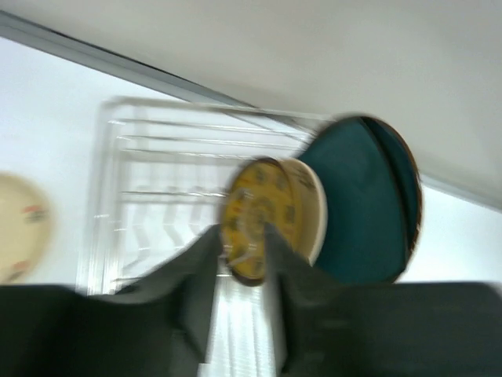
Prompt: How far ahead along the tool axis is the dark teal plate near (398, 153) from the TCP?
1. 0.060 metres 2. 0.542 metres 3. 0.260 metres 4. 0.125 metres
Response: 4.

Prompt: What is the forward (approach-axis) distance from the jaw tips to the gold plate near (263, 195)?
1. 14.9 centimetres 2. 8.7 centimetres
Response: 1.

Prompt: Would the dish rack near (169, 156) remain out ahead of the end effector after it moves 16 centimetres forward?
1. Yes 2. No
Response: 1.

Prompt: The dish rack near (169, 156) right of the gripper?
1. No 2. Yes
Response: 1.

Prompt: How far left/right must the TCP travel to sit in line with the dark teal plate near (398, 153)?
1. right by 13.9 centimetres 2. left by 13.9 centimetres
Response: 1.

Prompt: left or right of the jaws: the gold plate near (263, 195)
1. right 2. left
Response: 1.

